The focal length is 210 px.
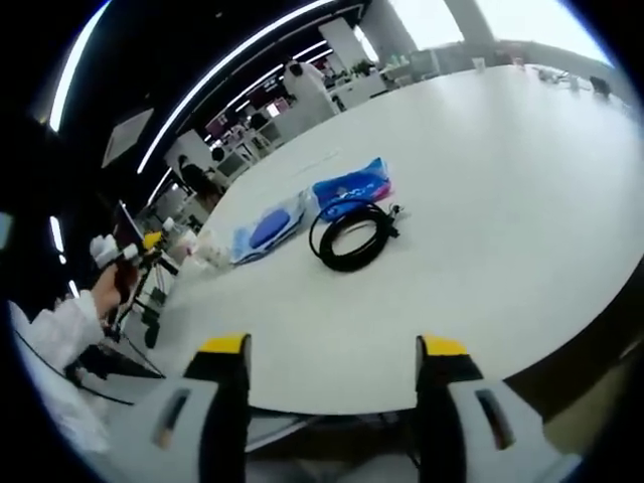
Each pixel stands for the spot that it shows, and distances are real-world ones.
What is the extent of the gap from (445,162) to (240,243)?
444 mm

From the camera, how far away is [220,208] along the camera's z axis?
89.9 cm

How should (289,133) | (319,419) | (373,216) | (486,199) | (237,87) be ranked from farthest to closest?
(237,87) → (289,133) → (373,216) → (486,199) → (319,419)

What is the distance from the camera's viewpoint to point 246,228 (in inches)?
19.06

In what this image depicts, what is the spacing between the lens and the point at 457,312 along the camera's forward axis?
0.512 feet

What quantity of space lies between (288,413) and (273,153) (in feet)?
3.918

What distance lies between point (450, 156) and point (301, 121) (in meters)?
1.295

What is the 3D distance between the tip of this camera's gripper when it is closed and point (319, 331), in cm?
10.4

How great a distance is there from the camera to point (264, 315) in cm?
28.1

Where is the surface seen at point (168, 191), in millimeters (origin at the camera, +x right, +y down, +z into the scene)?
(-4358, -1418, 4271)

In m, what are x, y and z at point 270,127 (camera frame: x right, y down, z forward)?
(-0.797, -1.527, 2.357)

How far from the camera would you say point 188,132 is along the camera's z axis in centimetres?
419.5

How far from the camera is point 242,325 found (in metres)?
0.292

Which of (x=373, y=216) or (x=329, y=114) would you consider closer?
(x=373, y=216)

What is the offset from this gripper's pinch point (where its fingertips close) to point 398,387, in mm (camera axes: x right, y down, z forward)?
(45, 65, 13)

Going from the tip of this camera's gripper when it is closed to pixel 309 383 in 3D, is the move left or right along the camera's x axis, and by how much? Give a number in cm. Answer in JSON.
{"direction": "left", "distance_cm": 3.4}

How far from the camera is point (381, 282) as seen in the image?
8.72 inches

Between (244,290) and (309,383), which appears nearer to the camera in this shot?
(309,383)

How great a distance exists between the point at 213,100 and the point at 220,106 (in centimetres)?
29.0

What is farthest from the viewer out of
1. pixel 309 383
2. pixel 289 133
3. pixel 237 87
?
pixel 237 87

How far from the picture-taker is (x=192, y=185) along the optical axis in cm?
299.0

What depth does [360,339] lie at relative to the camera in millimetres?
190

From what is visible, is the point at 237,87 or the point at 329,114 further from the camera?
the point at 237,87

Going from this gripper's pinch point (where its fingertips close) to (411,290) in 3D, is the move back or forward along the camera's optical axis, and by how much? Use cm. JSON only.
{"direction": "forward", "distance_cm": 6.9}

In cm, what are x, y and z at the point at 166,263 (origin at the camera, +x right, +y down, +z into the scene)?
(-75.3, 8.5, 74.5)

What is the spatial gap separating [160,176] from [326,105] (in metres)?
5.460

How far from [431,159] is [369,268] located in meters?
0.228
